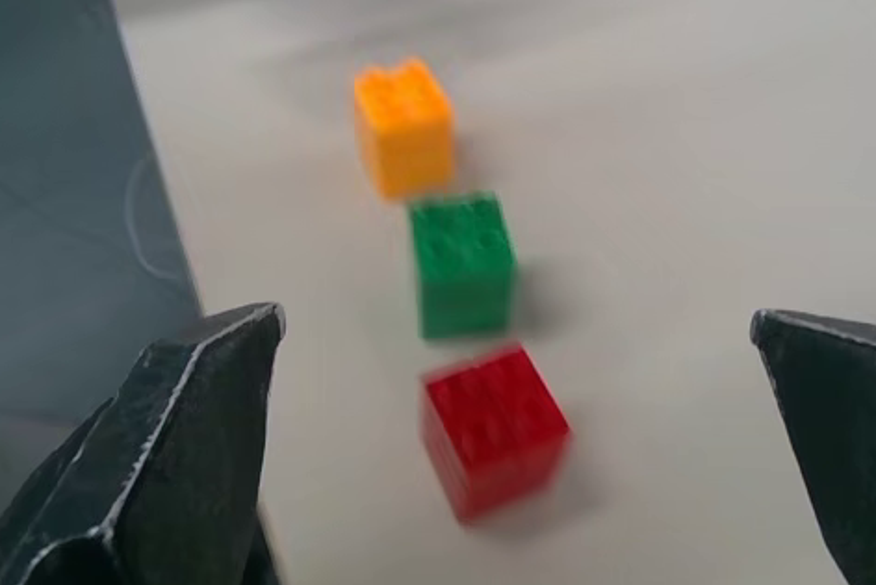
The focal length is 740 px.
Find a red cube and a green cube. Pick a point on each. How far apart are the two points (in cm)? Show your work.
Red cube: at (496, 429), depth ≈ 19.7 cm
Green cube: at (459, 234), depth ≈ 23.7 cm
Difference in the image plane ≈ 5.4 cm
Depth difference = 23.7 − 19.7 = 4.0 cm
Total distance = √(difference in the image plane² + depth difference²) = √(5.4² + 4.0²) = 6.7 cm
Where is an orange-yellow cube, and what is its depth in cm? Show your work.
Position in the image: (401, 104)
Edge pixels: (393, 71), (418, 191)
Span in the image = √((418 − 393)² + (191 − 71)²) = 123 px
Actual span ≈ 4.6 cm
Depth = focal length × actual span ÷ span in the image = 740 × 4.6 ÷ 123 = 27.7 cm
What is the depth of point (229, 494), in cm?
7.8
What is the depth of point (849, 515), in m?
0.080
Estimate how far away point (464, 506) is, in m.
0.203
